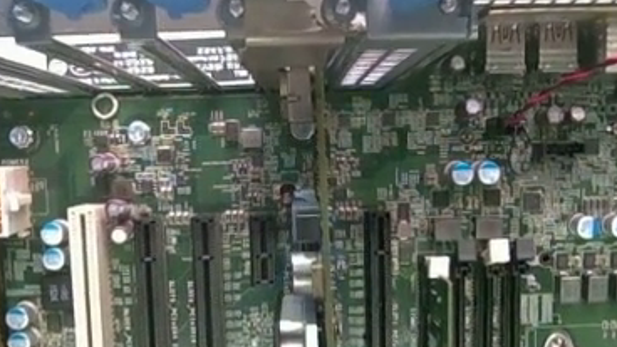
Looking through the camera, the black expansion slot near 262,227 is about 0.23 metres away.
